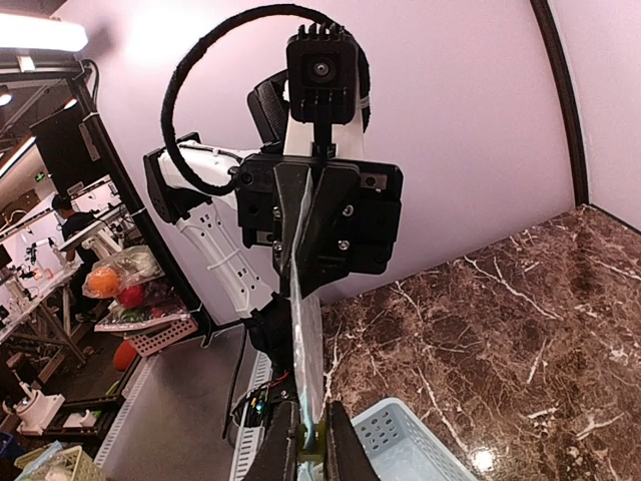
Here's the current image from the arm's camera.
**For the log: distance between the point at (251, 297) and the point at (85, 316), in inches?**
147.5

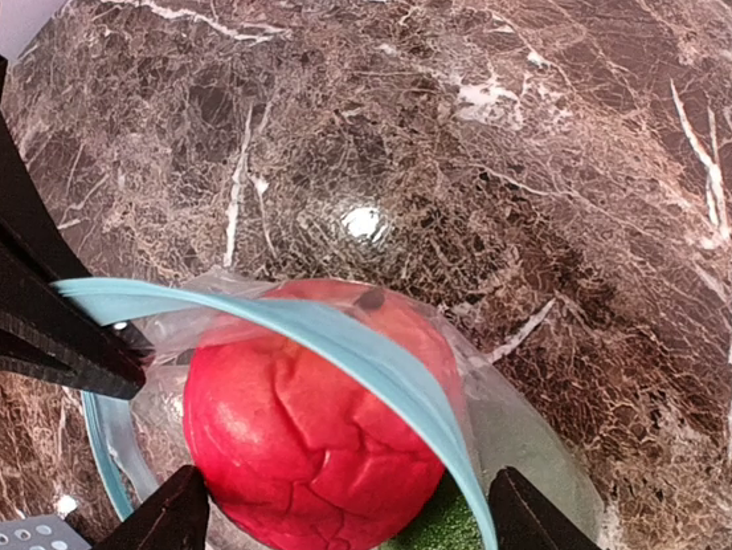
**For the log: distance between the point at (583, 196) and the point at (25, 65), in inches?**
18.4

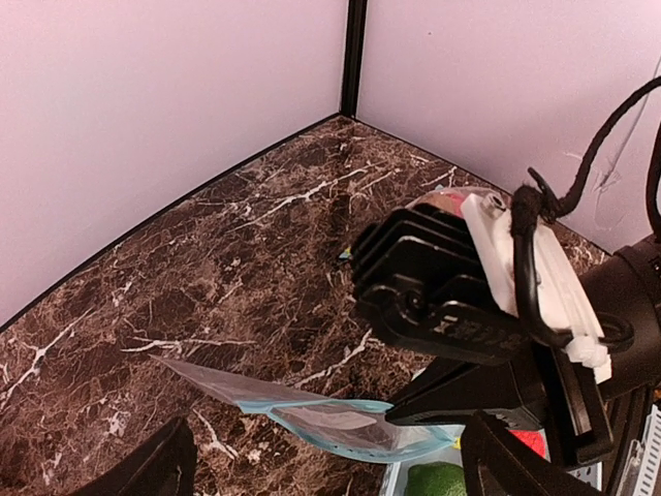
**For the log: distance between the point at (335, 71) and the point at (481, 363), in inches?**
30.7

